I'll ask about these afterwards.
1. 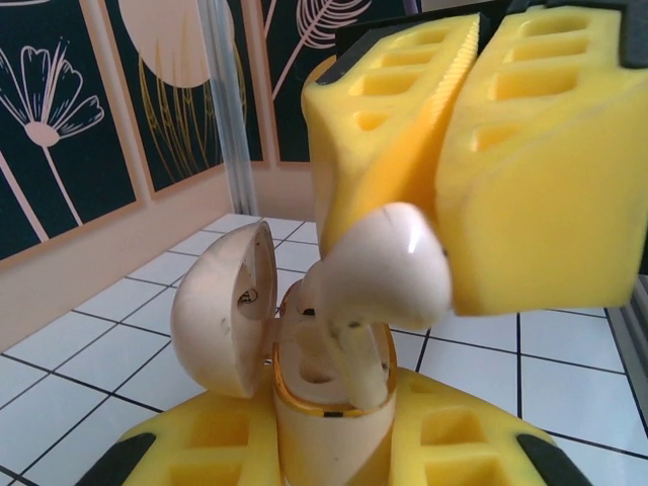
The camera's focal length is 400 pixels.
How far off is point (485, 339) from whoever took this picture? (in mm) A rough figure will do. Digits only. 466
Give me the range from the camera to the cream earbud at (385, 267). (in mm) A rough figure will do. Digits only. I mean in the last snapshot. 41
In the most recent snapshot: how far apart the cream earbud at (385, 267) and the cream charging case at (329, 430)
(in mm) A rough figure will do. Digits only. 41
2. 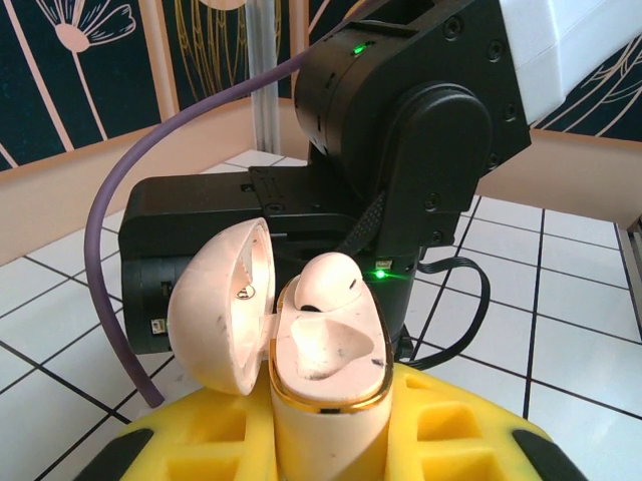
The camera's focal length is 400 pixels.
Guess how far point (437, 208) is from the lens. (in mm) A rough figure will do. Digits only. 133
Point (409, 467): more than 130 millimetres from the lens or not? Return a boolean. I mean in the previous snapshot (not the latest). false
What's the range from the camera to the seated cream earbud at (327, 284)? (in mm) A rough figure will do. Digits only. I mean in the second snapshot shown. 87
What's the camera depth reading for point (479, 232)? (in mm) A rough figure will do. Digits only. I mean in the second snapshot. 580
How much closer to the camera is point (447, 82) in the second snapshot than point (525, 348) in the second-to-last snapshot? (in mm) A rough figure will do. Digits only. 328
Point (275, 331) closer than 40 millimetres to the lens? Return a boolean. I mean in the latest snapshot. false
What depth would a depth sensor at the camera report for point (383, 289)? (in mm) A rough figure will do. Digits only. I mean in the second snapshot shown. 167
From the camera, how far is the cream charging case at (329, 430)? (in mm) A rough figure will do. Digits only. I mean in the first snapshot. 69
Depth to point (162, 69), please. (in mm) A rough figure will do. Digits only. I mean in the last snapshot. 632
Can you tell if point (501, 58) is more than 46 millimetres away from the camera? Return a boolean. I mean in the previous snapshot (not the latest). true
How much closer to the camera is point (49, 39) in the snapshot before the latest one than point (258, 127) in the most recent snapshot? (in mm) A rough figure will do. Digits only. 366
